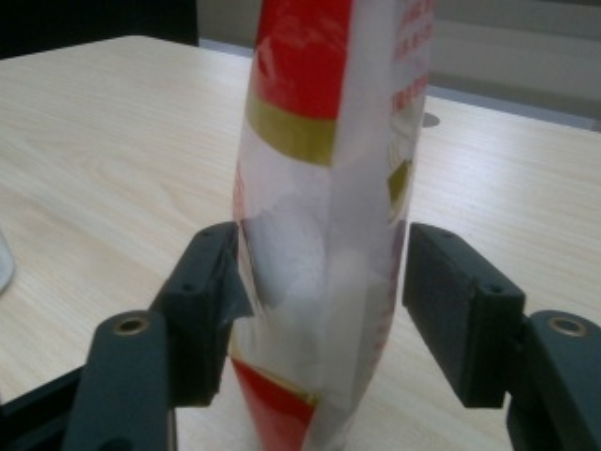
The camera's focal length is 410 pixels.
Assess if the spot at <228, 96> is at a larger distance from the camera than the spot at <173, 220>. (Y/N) Y
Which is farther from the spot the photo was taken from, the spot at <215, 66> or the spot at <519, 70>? spot at <519, 70>
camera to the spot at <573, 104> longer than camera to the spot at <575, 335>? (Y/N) Y
